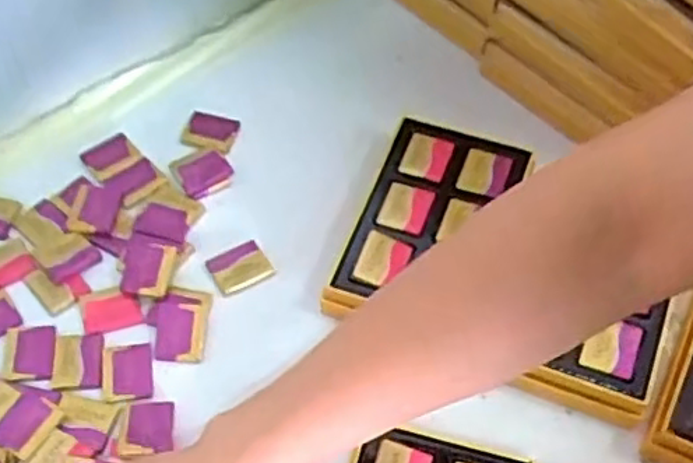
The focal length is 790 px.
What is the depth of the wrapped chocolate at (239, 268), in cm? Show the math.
Opposite edges: (213, 282), (266, 255)
Actual size ≈ 4.2 cm
Apparent size = sqrt((266 - 213)^2 + (282 - 255)^2) = 59 px
Depth = focal length * actual size / apparent size = 790 * 4.2 / 59 = 56.2 cm
